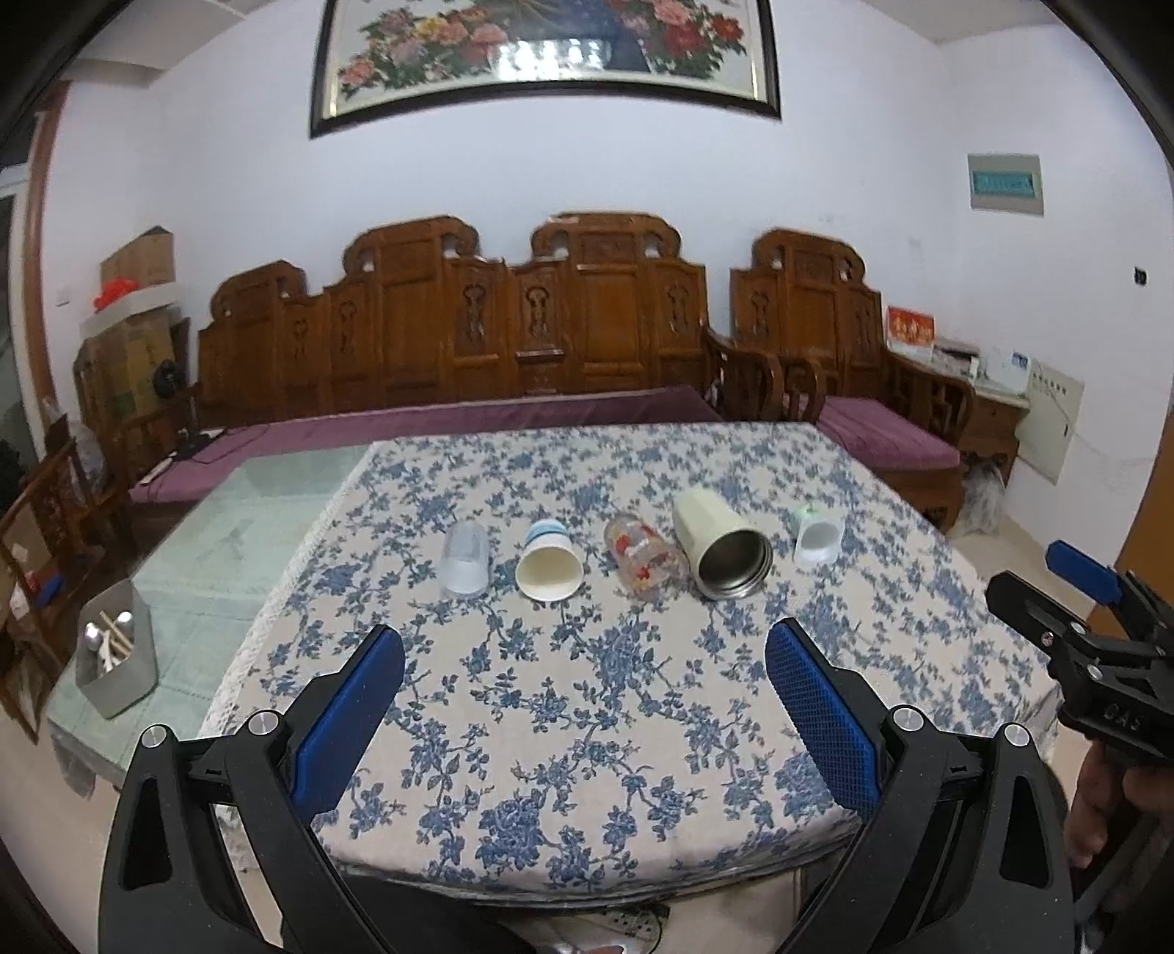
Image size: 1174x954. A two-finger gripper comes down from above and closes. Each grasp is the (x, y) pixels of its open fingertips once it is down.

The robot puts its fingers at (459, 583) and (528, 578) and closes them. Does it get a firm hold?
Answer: No

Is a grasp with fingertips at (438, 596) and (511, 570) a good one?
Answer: No

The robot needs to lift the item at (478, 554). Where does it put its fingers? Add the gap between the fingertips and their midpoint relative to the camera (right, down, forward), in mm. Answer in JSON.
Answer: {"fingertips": [[437, 562], [500, 556]], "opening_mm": 78, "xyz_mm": [-140, 71, 519]}

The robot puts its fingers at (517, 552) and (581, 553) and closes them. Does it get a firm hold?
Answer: Yes

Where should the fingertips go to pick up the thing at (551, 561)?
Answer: [[517, 558], [583, 556]]

